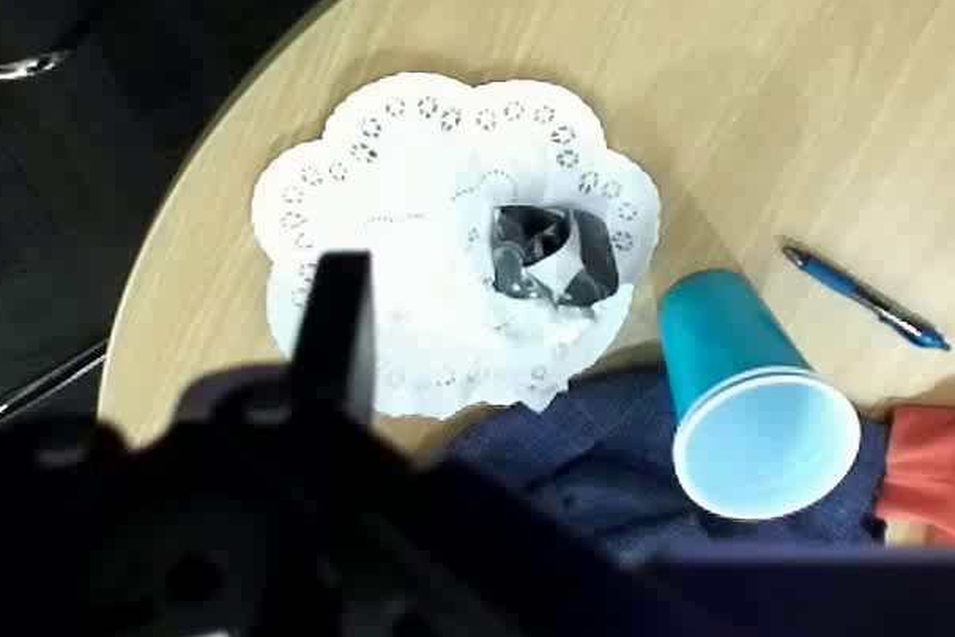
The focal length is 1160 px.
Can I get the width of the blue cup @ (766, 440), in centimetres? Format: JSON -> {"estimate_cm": 8.5}
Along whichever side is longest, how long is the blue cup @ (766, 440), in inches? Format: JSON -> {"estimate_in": 5.0}
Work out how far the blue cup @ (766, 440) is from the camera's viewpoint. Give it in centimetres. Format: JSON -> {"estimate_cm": 65.4}
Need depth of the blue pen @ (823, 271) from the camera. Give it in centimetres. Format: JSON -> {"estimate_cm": 69.4}
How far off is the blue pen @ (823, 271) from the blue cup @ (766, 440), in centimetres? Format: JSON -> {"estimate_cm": 10.9}
